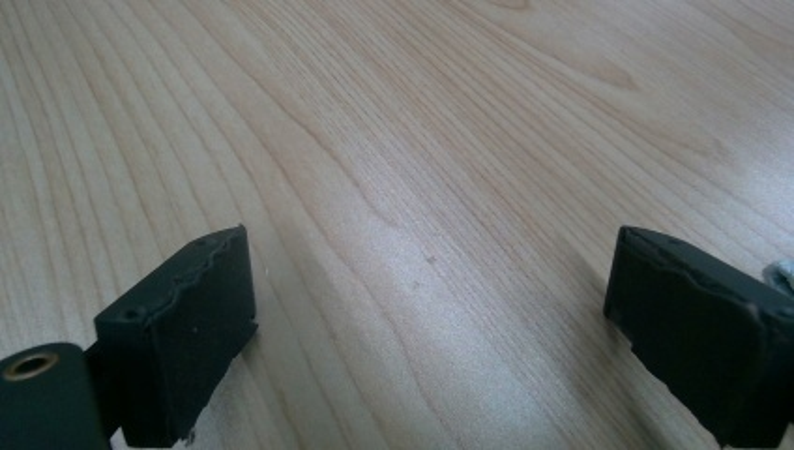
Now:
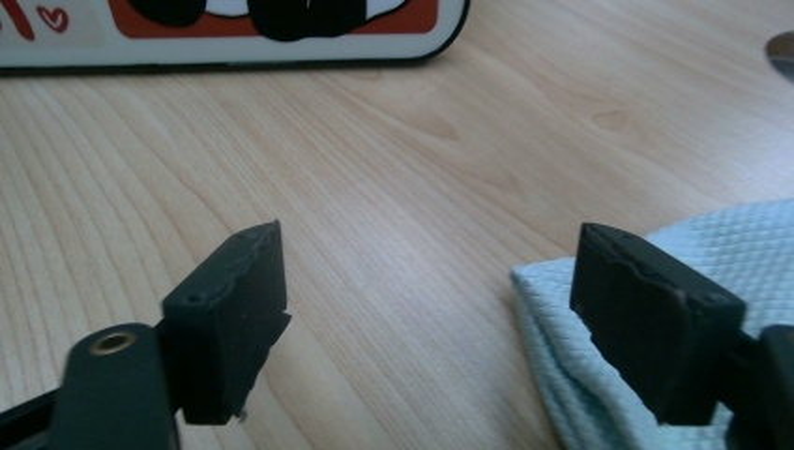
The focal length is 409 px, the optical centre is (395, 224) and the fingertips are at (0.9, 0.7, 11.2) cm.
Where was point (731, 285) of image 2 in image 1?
out of view
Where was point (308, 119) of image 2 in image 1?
[441, 48]
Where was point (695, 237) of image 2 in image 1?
out of view
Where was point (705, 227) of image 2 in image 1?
out of view
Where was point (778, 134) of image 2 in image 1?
out of view
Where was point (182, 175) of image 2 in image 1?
[284, 102]
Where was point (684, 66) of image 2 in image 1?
out of view
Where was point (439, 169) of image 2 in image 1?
[618, 125]
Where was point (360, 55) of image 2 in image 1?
out of view
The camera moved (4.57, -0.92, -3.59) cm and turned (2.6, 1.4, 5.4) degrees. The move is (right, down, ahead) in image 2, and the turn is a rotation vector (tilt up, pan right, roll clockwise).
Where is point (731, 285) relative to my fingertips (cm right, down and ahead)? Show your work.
In image 1: out of view, so can't triangulate
Depth ≈ 11.6 cm
Right of the camera ≈ 9.7 cm
Down from the camera ≈ 1.7 cm
From the fingertips = (right, down, depth) - fingertips = (9.7, 1.7, 11.6) - (0.9, 0.7, 11.2) = (8.8, 1.0, 0.4) cm
Between the fingers? no
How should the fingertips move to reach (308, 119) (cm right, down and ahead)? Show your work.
In image 1: (441, 48)
Lens distortion: small
With the camera's turn undone = (441, 48) rotated by (-2.6, -1.4, -5.4) degrees = (415, 67)
Parallax in x = 415 - 308 = 107 px
Pixels from centre = 415 - 395 = 20 px
Depth = (focal length · move right - pixels from centre · move ahead) / parallax = (409 · 4.57 - 20 · (-3.59)) / 107 = (1869.13 - (-71.8)) / 107 = 1940.93 / 107 = 18.1 cm
Right of the camera = (x - centre x) · depth / focal length = (308 - 395) · 18.1 / 409 = -3.9 cm
Down from the camera = (y - centre y) · depth / focal length = (119 - 224) · 18.1 / 409 = -4.6 cm
From the fingertips = (right, down, depth) - fingertips = (-3.9, -4.6, 18.1) - (0.9, 0.7, 11.2) = (-4.8, -5.3, 6.9) cm
Between the fingers? no
